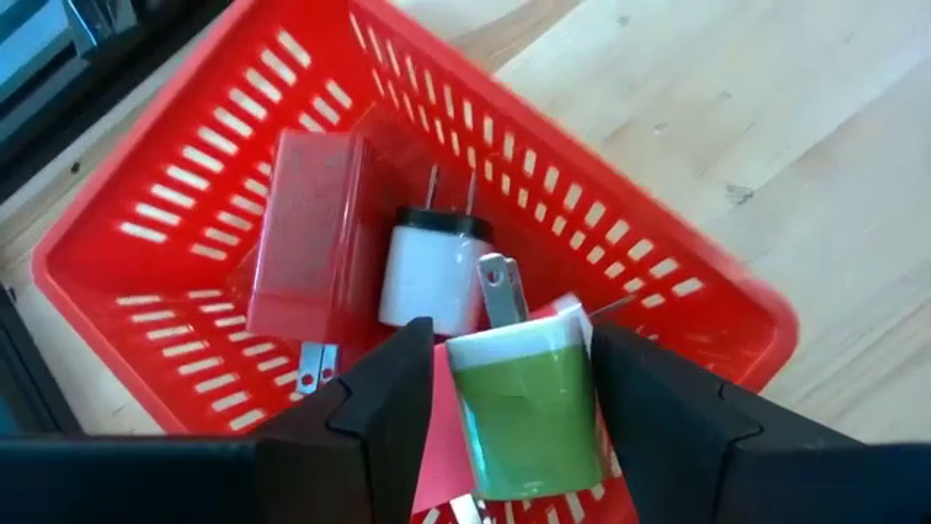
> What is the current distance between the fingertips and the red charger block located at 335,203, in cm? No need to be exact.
The gap is 6 cm.
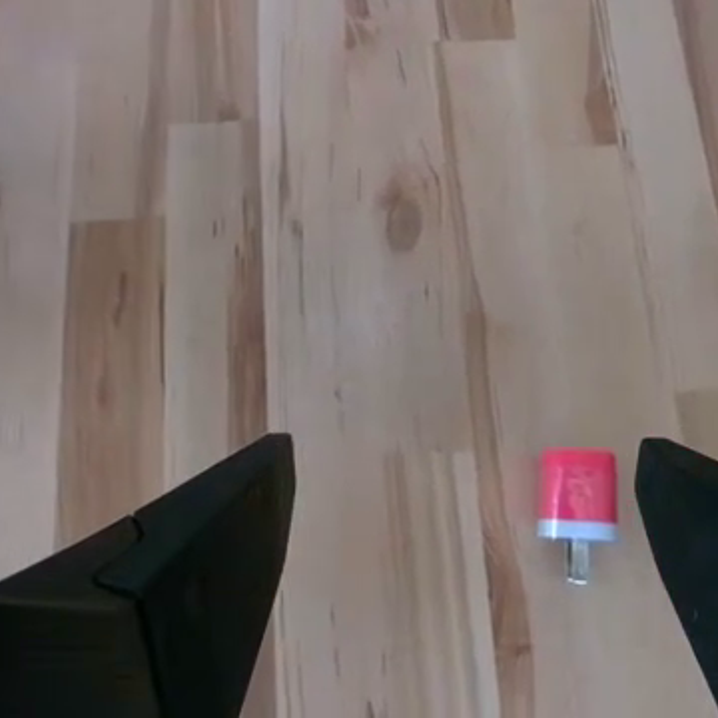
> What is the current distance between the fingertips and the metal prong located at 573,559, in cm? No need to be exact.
The gap is 18 cm.
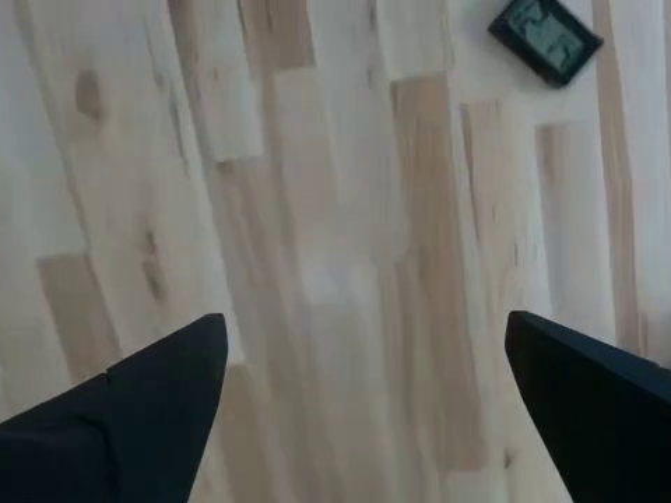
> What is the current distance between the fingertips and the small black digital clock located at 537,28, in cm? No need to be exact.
The gap is 26 cm.
